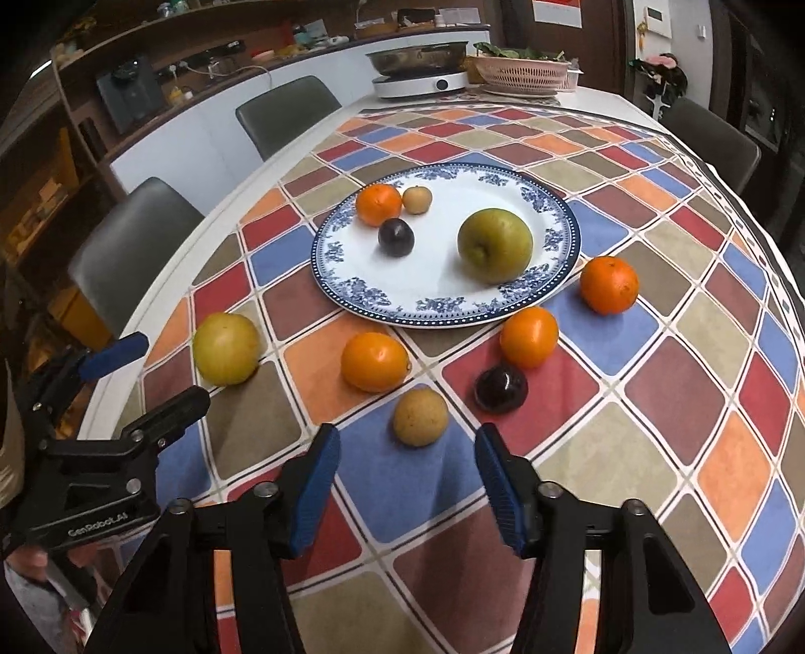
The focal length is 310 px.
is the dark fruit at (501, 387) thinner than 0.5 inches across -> No
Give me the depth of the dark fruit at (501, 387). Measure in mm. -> Around 142 millimeters
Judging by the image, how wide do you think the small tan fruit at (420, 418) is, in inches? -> Around 1 inch
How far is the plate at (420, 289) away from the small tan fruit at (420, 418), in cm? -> Around 10 centimeters
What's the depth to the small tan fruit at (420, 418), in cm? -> Around 14 centimeters
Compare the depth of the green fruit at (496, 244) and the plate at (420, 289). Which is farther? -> The plate
